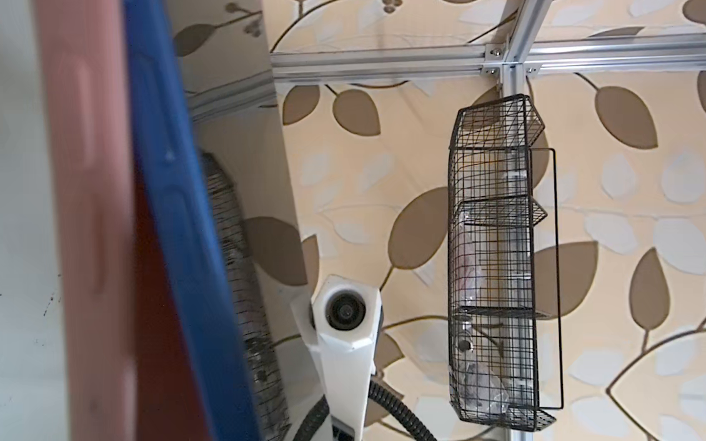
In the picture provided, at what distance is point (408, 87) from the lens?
73.4 cm

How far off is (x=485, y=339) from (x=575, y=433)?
0.17m

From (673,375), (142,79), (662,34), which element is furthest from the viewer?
(662,34)

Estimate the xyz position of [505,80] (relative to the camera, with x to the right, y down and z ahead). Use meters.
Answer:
(0.240, -0.204, 0.685)

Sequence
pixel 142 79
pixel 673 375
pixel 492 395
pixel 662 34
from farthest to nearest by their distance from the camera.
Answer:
pixel 662 34 > pixel 673 375 > pixel 492 395 > pixel 142 79

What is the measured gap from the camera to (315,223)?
2.286 feet

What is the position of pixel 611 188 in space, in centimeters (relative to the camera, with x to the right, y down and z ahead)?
(39.0, -4.2, 64.7)

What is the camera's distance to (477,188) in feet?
2.10

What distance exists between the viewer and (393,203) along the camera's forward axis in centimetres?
69.0

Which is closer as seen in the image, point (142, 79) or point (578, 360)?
point (142, 79)

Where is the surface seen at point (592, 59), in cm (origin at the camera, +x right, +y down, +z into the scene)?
(37.1, -23.2, 67.7)

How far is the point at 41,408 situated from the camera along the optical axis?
26.9 centimetres

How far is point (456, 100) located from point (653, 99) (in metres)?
0.30

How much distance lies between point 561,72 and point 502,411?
20.31 inches

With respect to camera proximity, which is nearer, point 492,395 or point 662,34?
point 492,395

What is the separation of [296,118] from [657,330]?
63.3 cm

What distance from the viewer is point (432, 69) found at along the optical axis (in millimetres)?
714

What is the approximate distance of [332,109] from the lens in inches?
29.17

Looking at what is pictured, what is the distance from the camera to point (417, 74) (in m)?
0.72

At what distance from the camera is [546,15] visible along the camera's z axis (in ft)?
2.06

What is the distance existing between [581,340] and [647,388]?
0.331 ft

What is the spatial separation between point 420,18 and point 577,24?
23.1 cm

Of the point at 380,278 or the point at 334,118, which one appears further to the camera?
the point at 334,118
